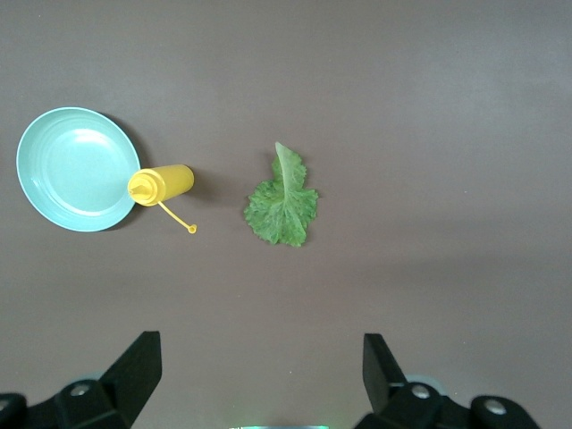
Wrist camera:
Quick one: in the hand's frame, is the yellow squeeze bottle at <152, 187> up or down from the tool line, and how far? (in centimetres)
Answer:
up by 6.4
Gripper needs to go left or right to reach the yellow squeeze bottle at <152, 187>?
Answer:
left
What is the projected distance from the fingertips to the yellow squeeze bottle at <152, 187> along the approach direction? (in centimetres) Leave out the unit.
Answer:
27.5
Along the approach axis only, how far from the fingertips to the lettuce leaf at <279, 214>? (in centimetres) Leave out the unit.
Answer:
41.2
